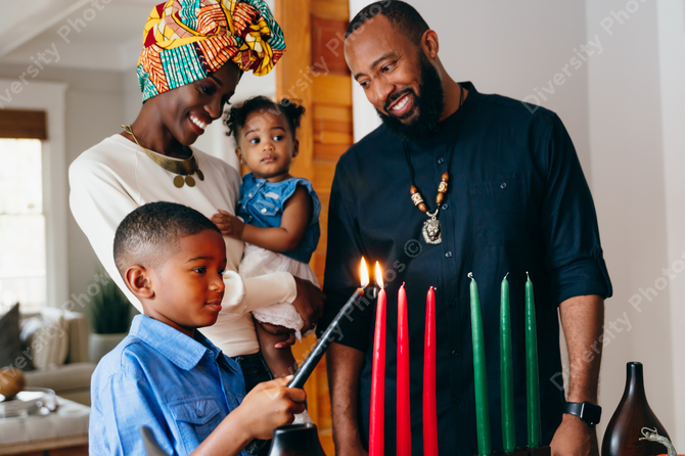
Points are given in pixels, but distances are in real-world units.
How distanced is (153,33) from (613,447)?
1.10m

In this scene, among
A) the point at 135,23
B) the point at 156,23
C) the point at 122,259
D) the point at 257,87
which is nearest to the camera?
the point at 122,259

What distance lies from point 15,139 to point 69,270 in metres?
1.33

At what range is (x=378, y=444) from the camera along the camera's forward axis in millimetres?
738

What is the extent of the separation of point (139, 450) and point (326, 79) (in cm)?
186

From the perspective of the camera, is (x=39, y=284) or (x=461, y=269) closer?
(x=461, y=269)

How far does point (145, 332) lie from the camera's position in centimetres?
99

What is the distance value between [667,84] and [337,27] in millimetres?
1318

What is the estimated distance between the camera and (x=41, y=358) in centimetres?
510

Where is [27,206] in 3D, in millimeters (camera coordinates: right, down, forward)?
(-2977, -208, 6303)

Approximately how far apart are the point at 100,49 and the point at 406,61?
5.87 meters

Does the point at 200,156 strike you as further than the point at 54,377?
No

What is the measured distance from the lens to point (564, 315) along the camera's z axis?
1.33 meters

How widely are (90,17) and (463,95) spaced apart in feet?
15.6

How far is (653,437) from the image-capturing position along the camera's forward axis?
79 cm

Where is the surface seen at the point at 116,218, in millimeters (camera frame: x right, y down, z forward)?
(-415, -18, 1221)

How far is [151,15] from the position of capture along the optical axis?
1.34 metres

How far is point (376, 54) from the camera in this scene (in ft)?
4.62

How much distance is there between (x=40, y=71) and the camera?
637cm

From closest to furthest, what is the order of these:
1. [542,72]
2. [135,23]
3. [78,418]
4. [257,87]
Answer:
1. [542,72]
2. [78,418]
3. [257,87]
4. [135,23]

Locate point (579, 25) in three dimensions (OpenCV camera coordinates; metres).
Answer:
(1.00, -0.86, 2.77)

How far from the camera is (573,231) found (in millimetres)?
1360

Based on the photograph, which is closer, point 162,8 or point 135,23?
point 162,8
